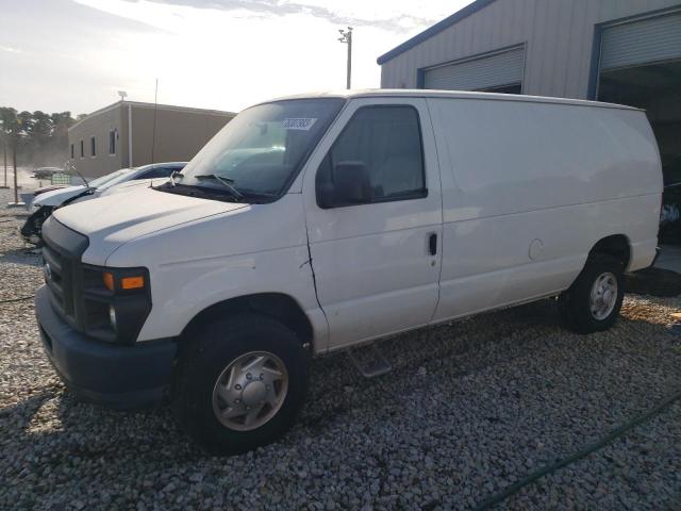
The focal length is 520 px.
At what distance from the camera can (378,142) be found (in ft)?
11.7

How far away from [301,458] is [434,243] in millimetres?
1698

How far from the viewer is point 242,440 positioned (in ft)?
10.2

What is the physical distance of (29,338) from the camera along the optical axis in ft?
16.0

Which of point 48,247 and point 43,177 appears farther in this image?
point 43,177

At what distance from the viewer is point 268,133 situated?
3703mm

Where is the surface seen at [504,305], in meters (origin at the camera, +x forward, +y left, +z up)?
(4.46, -1.40, -0.42)

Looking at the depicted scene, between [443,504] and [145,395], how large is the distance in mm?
1678

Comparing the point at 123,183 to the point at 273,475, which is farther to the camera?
the point at 123,183

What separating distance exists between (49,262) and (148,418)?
3.99 feet

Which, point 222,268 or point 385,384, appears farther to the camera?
point 385,384

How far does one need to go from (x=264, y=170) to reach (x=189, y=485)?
1.91 metres

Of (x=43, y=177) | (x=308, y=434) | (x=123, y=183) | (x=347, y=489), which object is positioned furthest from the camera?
(x=43, y=177)

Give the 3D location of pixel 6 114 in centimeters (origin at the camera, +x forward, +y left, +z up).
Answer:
(2827, 1805, 763)

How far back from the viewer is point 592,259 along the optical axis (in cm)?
505

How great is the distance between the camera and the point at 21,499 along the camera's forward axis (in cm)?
272

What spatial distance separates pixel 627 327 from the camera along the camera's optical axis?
5.51 metres

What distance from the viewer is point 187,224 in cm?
286

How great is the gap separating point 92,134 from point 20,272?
25.1 m

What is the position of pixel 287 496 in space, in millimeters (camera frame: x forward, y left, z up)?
(2789, 281, -1286)

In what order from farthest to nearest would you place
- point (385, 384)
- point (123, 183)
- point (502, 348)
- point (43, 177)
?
point (43, 177) → point (123, 183) → point (502, 348) → point (385, 384)

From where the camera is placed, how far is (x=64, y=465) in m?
3.01

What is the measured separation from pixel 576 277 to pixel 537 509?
2.76 metres
